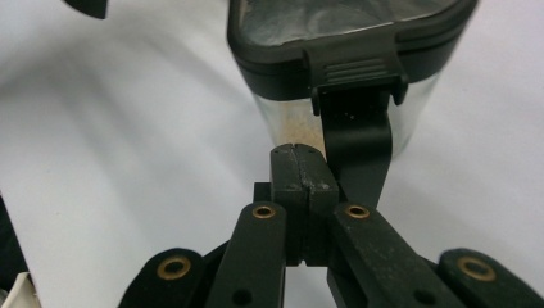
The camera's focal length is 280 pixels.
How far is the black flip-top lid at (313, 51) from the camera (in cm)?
8.7
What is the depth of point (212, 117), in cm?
19.1
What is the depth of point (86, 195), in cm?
18.6
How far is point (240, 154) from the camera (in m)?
0.172
